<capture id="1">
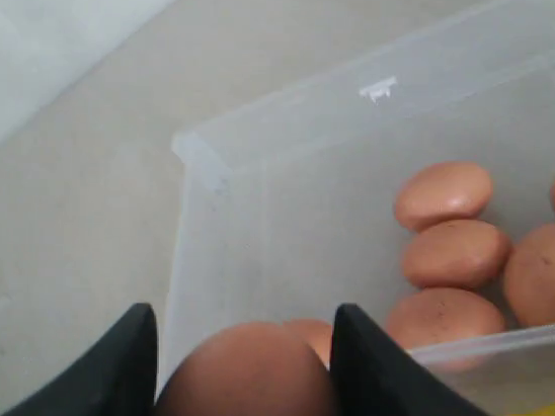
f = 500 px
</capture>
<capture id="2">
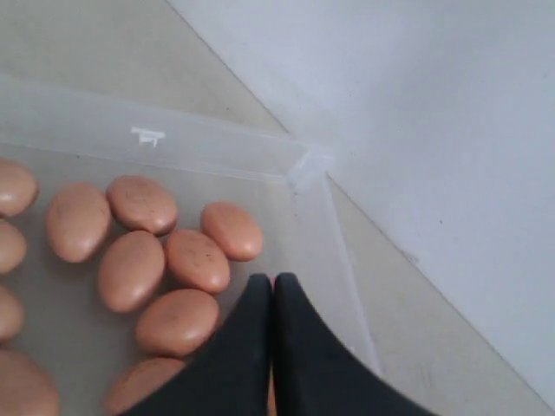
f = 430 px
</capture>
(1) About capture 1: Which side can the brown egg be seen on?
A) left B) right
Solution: B) right
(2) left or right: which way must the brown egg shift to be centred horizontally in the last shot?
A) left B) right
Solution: B) right
